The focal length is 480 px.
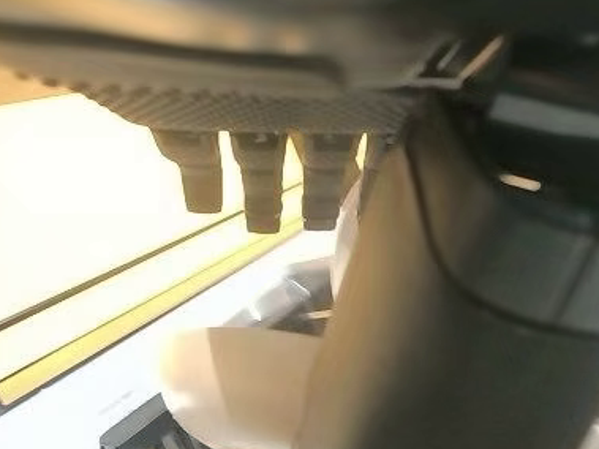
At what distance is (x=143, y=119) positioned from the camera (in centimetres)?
8.2

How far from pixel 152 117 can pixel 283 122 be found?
0.074 feet

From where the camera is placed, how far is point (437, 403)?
2.34 inches

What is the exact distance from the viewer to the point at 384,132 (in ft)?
0.232

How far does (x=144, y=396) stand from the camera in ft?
1.187

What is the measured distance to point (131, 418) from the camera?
34.3cm

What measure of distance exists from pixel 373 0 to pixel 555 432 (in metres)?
0.055

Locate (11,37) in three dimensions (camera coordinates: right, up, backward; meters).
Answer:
(-0.033, 0.021, -0.058)

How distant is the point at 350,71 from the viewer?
0.059m

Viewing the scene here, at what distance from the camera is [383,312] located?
2.39 inches

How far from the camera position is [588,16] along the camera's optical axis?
0.163ft

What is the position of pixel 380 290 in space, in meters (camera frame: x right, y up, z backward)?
(0.010, -0.009, -0.061)

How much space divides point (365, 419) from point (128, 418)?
327 millimetres

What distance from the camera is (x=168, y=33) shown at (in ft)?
0.186

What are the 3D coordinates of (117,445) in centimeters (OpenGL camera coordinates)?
(-12.7, -15.5, -32.9)

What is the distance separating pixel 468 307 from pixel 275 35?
3.7 centimetres

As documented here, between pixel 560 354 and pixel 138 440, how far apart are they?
13.67 inches
